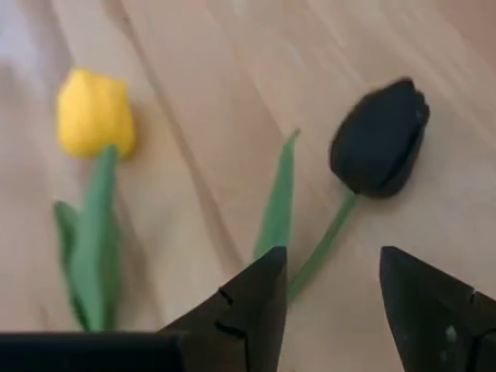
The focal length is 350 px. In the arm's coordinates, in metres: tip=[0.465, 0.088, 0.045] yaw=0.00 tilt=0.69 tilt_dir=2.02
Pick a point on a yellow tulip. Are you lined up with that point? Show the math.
Yellow tulip: pixel (93, 112)
Where the gripper would land, going straight down: (358, 267)
Gap right in the picture ≈ -0.123 m
Gap up in the picture ≈ 0.077 m
Picture right, in the arm's axes = (cos(yaw), sin(yaw)) = (cos(0.00), sin(0.00)) = (1.000, 0.000)
Picture up, in the arm's axes = (-sin(yaw), cos(yaw)) = (0.000, 1.000)
Move = gap right · picture right + gap up · picture up = -0.123 · (1.000, 0.000) + 0.077 · (0.000, 1.000) = (-0.123, 0.077) m
Target = tip + move = (0.465, 0.088) + (-0.123, 0.077) = (0.342, 0.165) m
Length of the move = √((-0.123)² + 0.077²) = 0.145 m
Lined up (within 0.02 m)? 0.145 ≥ 0.02, so no
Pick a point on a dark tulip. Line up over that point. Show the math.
Dark tulip: pixel (380, 138)
Where the gripper would land, going straight down: (358, 267)
Gap right in the picture ≈ 0.016 m
Gap up in the picture ≈ 0.046 m
Picture right, in the arm's axes = (cos(yaw), sin(yaw)) = (cos(0.00), sin(0.00)) = (1.000, 0.000)
Picture up, in the arm's axes = (-sin(yaw), cos(yaw)) = (0.000, 1.000)
Move = gap right · picture right + gap up · picture up = 0.016 · (1.000, 0.000) + 0.046 · (0.000, 1.000) = (0.016, 0.046) m
Target = tip + move = (0.465, 0.088) + (0.016, 0.046) = (0.481, 0.134) m
Length of the move = √(0.016² + 0.046²) = 0.049 m
Already lined up (within 0.02 m)? 0.049 ≥ 0.02, so no
